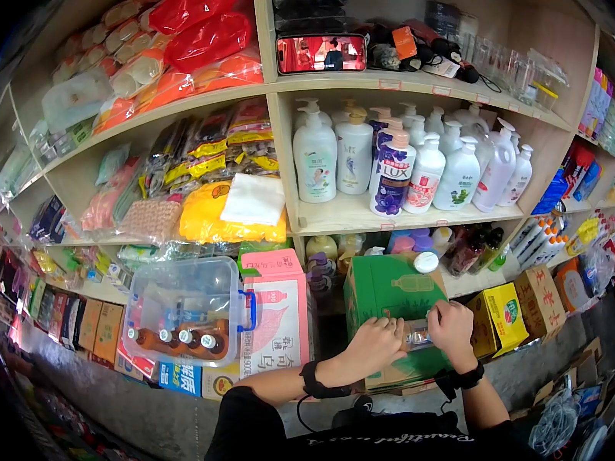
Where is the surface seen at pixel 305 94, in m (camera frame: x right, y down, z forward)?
(-0.009, -0.365, 0.562)

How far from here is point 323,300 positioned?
78.5cm

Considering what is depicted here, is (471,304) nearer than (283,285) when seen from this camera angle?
No

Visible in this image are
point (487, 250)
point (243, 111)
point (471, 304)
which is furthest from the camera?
point (471, 304)

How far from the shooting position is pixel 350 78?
0.313m

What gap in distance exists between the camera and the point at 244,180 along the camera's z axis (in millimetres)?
614

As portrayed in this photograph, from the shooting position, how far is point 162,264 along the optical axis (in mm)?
734

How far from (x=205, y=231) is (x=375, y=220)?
450mm

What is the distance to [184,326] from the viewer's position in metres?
0.627

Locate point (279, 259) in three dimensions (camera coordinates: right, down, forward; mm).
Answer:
(-67, 70, 567)

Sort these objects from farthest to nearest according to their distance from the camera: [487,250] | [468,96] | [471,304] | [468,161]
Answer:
1. [471,304]
2. [487,250]
3. [468,161]
4. [468,96]

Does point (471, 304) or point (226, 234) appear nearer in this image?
point (226, 234)

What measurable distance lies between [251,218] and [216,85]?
1.069 feet

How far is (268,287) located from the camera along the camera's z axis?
575 millimetres

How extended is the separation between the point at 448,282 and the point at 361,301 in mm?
621

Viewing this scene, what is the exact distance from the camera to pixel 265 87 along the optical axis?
31.5 centimetres

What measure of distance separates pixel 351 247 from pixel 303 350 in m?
0.384

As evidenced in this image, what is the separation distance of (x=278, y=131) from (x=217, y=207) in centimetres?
30.4

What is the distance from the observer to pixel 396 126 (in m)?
0.497

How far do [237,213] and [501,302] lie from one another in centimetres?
105.9

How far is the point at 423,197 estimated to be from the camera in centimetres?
55.5

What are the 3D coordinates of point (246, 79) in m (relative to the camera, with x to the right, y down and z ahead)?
(-0.102, -0.241, 0.316)
